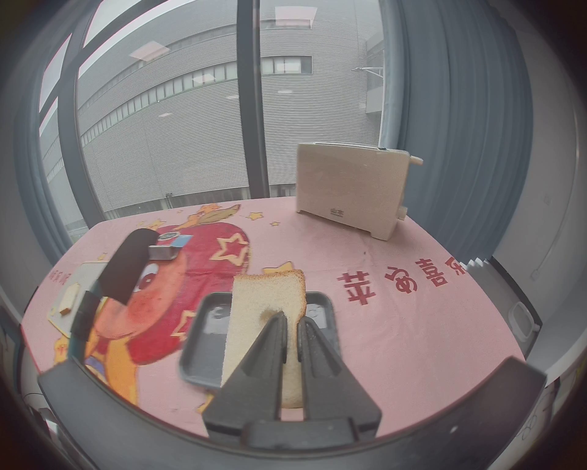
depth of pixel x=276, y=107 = 0.578 m
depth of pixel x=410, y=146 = 0.478 m
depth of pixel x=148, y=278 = 0.216 m
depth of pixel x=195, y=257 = 0.264 m
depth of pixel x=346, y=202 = 0.299 m
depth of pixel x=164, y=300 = 0.185 m
